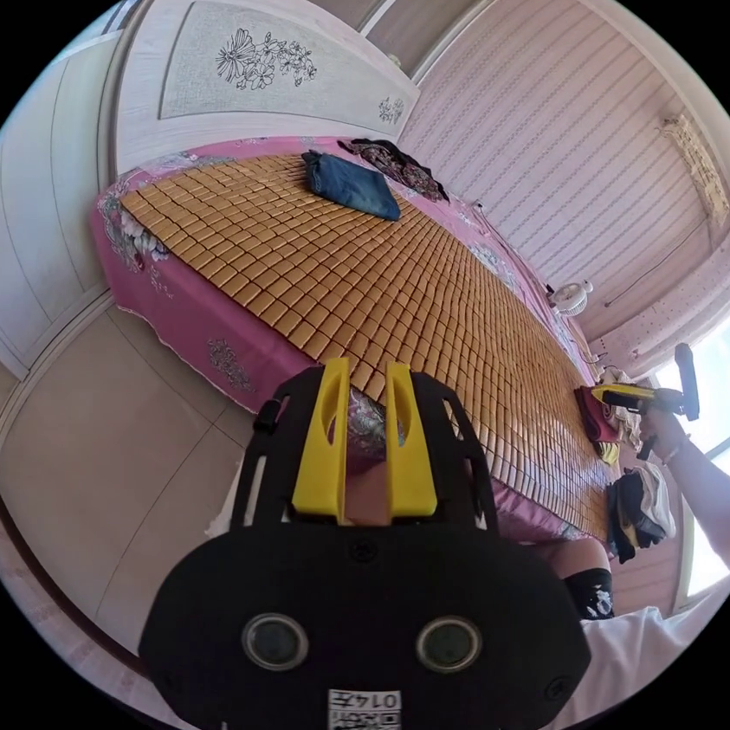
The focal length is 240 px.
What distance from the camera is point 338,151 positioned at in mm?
914

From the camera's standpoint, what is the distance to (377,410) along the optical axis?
0.36 m

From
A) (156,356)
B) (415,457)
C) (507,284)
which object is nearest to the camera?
(415,457)

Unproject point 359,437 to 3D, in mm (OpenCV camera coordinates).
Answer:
(-9, 117, 382)

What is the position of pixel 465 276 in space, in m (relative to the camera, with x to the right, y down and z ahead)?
(0.352, -0.309, 0.777)

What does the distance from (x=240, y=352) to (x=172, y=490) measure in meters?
0.60

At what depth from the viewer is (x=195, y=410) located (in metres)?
0.71

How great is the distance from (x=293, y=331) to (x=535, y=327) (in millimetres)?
1111

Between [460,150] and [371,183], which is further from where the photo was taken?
[460,150]

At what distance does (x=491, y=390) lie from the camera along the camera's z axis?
0.53 metres

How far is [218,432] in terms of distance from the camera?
72.1cm

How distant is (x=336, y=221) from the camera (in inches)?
21.50

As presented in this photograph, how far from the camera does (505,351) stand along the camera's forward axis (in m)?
0.67

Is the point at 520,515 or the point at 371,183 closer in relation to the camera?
the point at 520,515

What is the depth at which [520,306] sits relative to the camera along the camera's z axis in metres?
0.98

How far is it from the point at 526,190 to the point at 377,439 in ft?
7.93

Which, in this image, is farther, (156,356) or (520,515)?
(156,356)

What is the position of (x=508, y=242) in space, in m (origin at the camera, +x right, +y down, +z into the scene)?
(1.332, -1.136, 1.849)

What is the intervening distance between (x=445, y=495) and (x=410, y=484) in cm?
1.1

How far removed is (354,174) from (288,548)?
946mm

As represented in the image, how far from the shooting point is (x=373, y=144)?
1031mm

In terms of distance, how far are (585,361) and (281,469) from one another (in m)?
2.11

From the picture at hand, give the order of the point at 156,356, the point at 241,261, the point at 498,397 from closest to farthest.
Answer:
1. the point at 241,261
2. the point at 498,397
3. the point at 156,356
